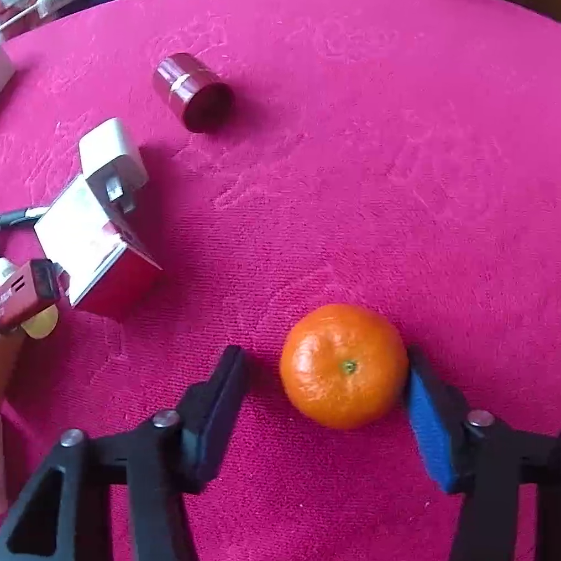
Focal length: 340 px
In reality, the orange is 38 mm wide.
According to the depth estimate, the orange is 94 mm from the camera.
